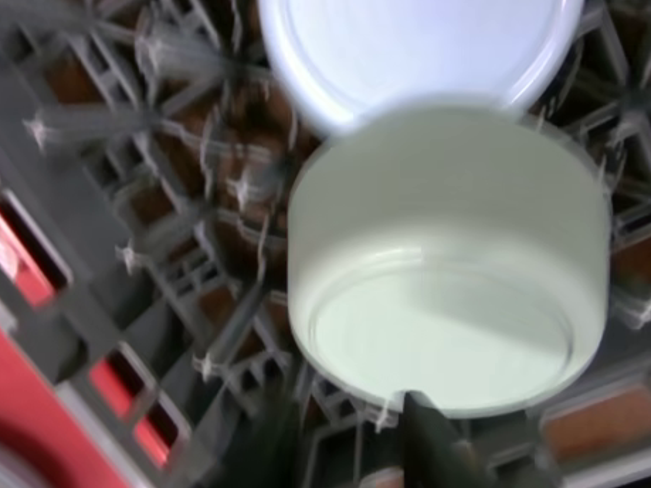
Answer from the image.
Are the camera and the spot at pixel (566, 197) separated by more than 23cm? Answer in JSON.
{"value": false}
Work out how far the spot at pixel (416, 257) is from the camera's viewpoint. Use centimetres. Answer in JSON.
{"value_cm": 11.8}
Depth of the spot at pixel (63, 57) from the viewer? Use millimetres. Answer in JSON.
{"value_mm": 240}
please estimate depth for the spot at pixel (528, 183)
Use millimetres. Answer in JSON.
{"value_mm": 120}
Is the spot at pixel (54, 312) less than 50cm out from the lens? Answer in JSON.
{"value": true}
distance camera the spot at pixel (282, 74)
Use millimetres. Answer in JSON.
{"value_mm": 148}
